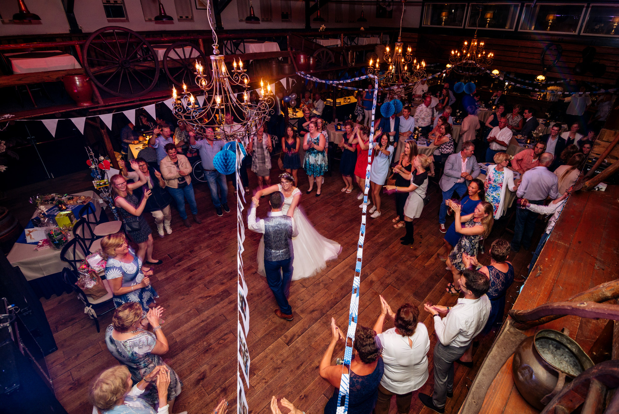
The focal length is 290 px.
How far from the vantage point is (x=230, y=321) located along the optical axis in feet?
11.1

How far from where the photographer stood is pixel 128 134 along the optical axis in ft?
19.6

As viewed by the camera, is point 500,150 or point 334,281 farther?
point 500,150

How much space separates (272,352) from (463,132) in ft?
19.4

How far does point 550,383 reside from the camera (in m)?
1.13

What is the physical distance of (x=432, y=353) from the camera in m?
2.99

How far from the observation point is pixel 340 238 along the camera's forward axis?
184 inches

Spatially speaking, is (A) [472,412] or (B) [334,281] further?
(B) [334,281]

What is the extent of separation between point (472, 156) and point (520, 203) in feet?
3.00

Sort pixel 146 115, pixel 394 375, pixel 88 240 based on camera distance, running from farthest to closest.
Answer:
pixel 146 115
pixel 88 240
pixel 394 375

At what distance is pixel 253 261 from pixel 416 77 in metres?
4.03

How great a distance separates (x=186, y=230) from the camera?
4.95 meters

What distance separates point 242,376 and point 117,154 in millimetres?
4562

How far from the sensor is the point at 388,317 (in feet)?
11.1

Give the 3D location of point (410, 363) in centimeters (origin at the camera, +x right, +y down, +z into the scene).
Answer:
(70, 109, 200)

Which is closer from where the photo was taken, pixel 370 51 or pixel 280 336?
pixel 280 336

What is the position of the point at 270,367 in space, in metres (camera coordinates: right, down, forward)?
(-0.39, 1.61, 2.89)

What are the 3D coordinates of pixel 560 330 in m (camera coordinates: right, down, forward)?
(1.39, 0.68, 1.60)

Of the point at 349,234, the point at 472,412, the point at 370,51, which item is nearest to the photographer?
the point at 472,412

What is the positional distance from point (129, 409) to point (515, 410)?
210 centimetres

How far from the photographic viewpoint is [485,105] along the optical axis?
8531 mm

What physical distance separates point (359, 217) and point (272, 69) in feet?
12.8

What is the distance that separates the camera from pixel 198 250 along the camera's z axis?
14.7 feet
